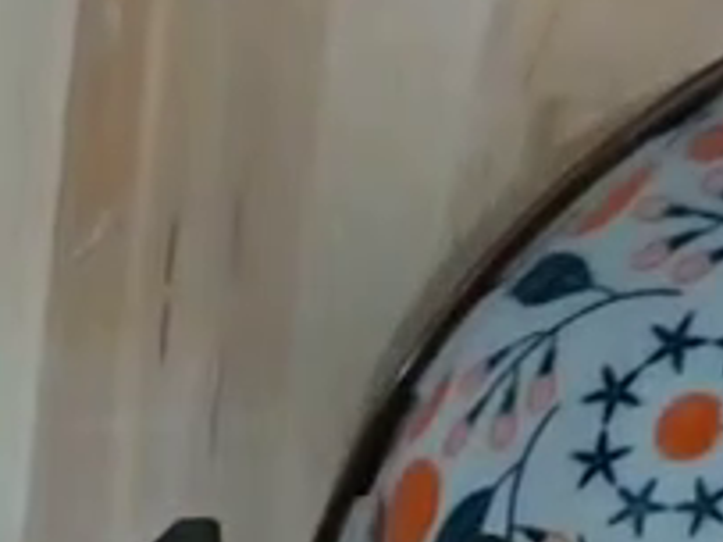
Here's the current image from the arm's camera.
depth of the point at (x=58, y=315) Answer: Roughly 135mm from the viewpoint.
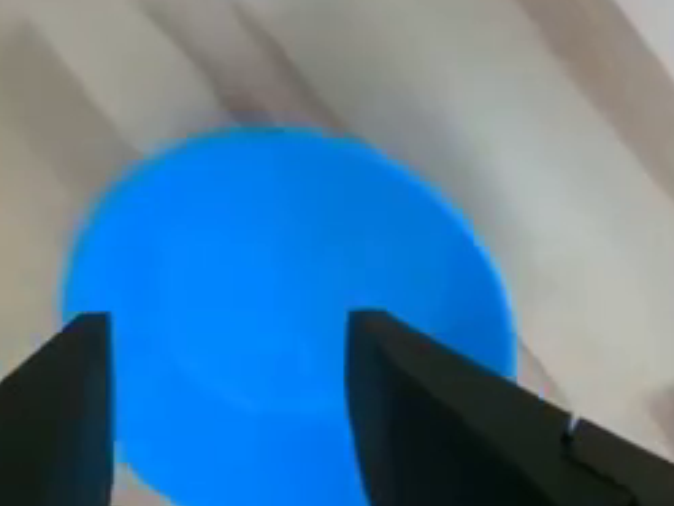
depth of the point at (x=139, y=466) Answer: Roughly 268mm from the viewpoint.
